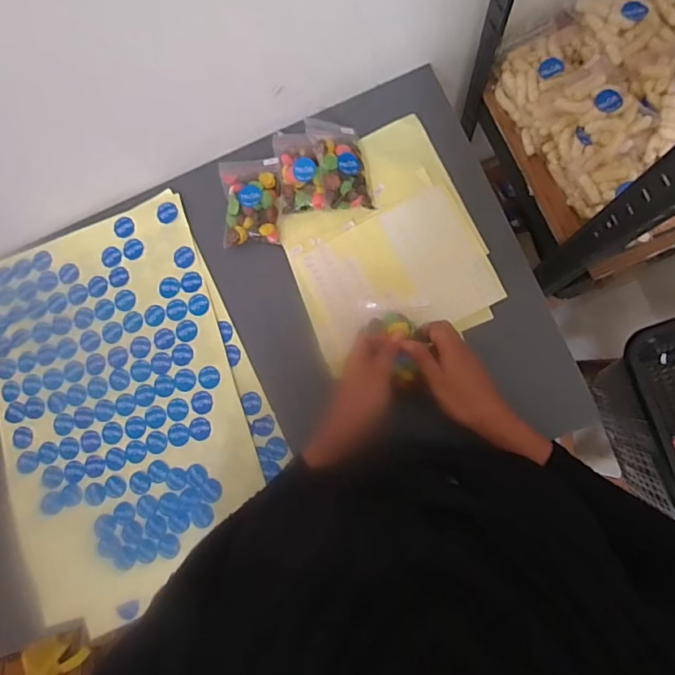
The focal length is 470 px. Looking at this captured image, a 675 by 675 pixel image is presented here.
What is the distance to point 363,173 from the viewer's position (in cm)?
57.4

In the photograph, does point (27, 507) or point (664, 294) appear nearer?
point (27, 507)

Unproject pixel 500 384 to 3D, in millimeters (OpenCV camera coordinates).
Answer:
(187, 54, 543)

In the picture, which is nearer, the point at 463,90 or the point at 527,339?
the point at 527,339

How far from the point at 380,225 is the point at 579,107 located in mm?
255

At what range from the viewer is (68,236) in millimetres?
621

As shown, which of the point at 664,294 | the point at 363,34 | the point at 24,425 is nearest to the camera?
the point at 363,34

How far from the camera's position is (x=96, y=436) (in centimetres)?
58.6

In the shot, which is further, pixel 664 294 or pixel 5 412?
pixel 664 294

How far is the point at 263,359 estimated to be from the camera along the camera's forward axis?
0.590 meters

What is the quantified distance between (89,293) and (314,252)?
0.296 meters

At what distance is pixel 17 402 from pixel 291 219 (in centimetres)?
41.5

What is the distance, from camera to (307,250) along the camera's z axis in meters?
0.581

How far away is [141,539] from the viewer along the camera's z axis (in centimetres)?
56.4

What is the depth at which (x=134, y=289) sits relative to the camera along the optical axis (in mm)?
604

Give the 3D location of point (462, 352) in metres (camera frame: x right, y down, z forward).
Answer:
(0.130, 0.016, 0.488)

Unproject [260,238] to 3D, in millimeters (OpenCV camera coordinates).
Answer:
(-95, -123, 587)

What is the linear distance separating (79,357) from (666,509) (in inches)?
32.24

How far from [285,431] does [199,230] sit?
27.6cm

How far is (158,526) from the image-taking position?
0.565 m

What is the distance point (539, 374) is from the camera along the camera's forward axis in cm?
52.9

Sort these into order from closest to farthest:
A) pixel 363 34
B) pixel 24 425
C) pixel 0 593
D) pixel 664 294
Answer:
pixel 363 34
pixel 24 425
pixel 0 593
pixel 664 294

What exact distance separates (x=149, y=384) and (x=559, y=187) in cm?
55.9
